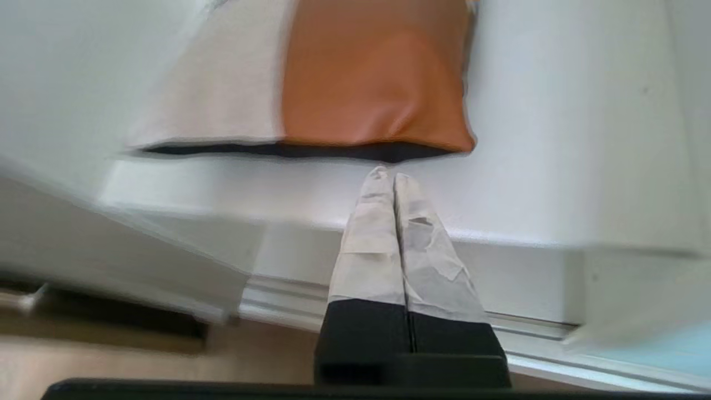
What's the z-distance of pixel [582, 158] from the camera?
A. 320 mm
B. 586 mm
C. 175 mm
Answer: A.
Depth check: which is nearer the camera, pixel [26, 35] or pixel [250, 255]?
A. pixel [26, 35]
B. pixel [250, 255]
Answer: A.
Along the viewing direction, how far away is pixel [305, 334]?
A. 520 mm
B. 833 mm
C. 203 mm
D. 325 mm
Answer: B.
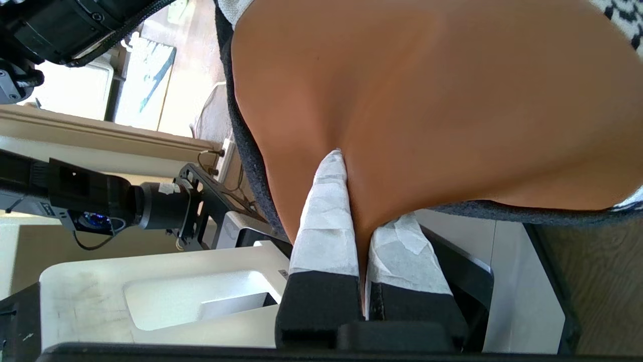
What's the z-distance of pixel [120, 217] from the camera?
A. 1158 mm
B. 119 mm
C. 543 mm
D. 254 mm
Answer: C.
Depth check: which is nearer the camera, pixel [179, 36] or pixel [179, 151]?
A. pixel [179, 36]
B. pixel [179, 151]
Answer: B.
Along the viewing direction, how far away is pixel [108, 23]?
A. 196 mm
B. 282 mm
C. 136 mm
D. 95 mm
Answer: B.
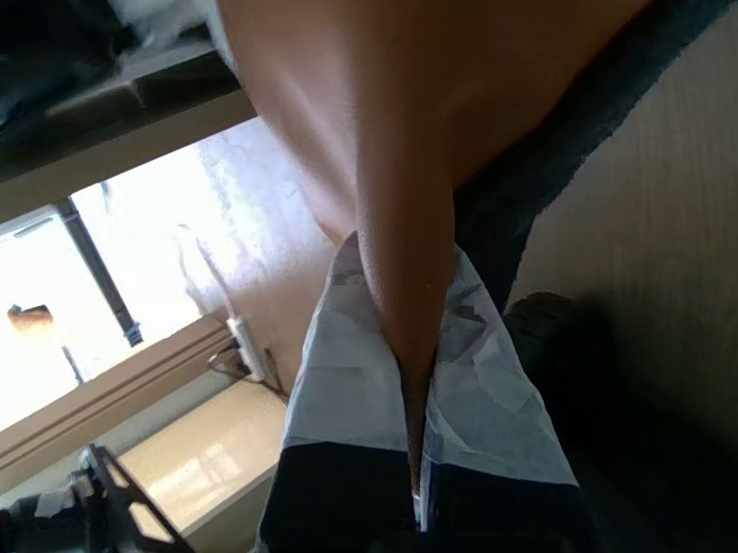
What's the z-distance of pixel [266, 294] from the camera?
A. 6275 mm
B. 3000 mm
C. 1434 mm
D. 685 mm
Answer: C.
Depth check: which is nearer the camera, pixel [699, 372] or pixel [300, 255]?
A. pixel [699, 372]
B. pixel [300, 255]
Answer: A.
Along the viewing direction, how far away is pixel [225, 233]?
A. 1518 mm
B. 2883 mm
Answer: A.
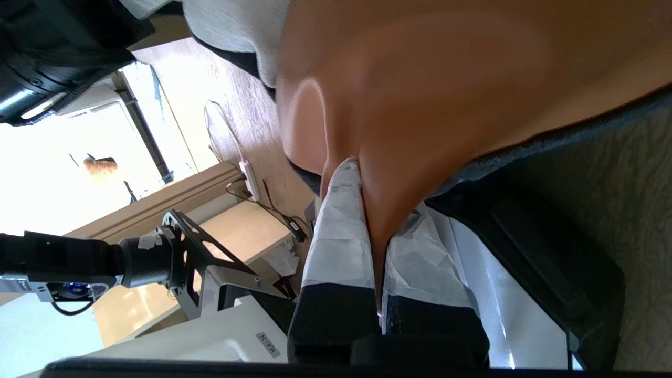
What's the z-distance of pixel [526, 170] from the camera?
A. 358 mm
B. 229 mm
C. 561 mm
Answer: C.
Depth check: which is nearer the camera, pixel [263, 100] or pixel [650, 195]?
A. pixel [650, 195]
B. pixel [263, 100]
Answer: A.
Along the viewing direction, how far away is pixel [220, 72]?
A. 1460 mm
B. 805 mm
Answer: A.
